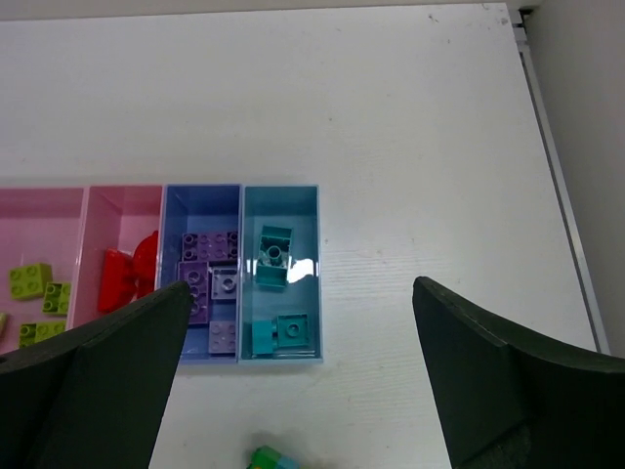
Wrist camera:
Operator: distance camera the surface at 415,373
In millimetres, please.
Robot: 407 millimetres.
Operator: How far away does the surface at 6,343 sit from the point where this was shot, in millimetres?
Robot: 392 millimetres.
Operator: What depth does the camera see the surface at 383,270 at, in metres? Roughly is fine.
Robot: 0.43 metres.
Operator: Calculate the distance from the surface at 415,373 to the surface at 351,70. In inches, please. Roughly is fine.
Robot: 15 inches.
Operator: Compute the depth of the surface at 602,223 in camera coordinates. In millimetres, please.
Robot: 468 millimetres.
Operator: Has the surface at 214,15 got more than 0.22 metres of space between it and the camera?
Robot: Yes.
